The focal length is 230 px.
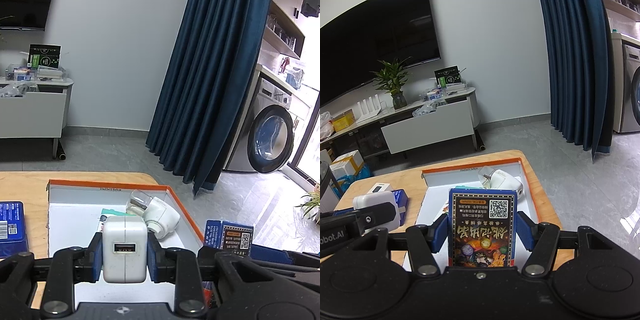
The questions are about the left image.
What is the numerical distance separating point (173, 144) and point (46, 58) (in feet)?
3.148

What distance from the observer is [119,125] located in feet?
5.812

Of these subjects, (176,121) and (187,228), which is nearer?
(187,228)

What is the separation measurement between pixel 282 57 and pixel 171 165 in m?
2.149

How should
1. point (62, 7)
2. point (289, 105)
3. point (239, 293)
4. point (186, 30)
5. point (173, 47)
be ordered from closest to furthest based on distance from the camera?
1. point (239, 293)
2. point (62, 7)
3. point (186, 30)
4. point (173, 47)
5. point (289, 105)

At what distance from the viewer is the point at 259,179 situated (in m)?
2.019

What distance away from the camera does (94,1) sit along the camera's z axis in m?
1.188

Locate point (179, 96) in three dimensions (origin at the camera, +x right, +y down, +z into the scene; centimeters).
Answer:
(13.8, -42.2, 149.0)

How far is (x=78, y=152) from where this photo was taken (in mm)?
1404

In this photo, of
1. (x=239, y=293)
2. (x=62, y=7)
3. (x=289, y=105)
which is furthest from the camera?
(x=289, y=105)

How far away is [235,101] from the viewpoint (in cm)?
112.0

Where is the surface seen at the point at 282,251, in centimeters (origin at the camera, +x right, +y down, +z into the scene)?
(11.8, 8.0, 18.2)

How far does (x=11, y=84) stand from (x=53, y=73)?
0.316 meters

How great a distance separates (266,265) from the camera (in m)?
0.124

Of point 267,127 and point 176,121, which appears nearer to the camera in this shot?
point 176,121

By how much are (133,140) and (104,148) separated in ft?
1.149

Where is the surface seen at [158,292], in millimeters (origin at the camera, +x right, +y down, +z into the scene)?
(3, 177, 275)

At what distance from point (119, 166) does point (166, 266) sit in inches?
52.41

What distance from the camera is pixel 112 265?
0.110 m

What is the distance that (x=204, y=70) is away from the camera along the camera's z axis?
128.3cm

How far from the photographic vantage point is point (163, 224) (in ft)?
1.153

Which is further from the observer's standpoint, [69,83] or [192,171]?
[192,171]

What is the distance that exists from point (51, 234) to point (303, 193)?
263.3 centimetres
